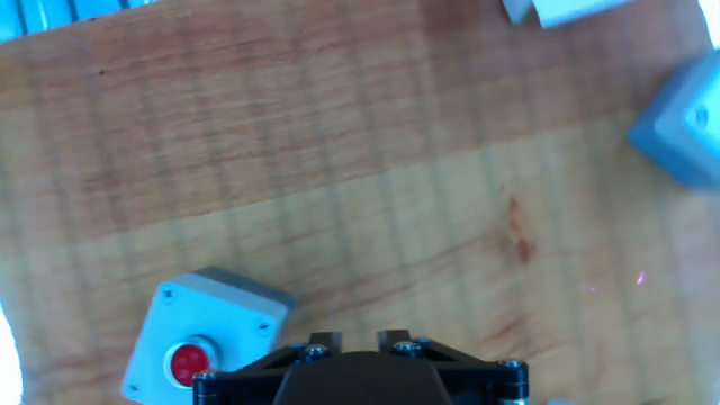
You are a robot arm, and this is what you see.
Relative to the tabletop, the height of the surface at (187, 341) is 94 mm.
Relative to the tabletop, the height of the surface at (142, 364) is 84 mm.
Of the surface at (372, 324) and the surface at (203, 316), the surface at (372, 324) is lower.
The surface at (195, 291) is 83 mm above the tabletop.
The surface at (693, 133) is 70 mm above the tabletop.
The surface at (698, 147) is 63 mm above the tabletop.
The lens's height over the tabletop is 387 mm.
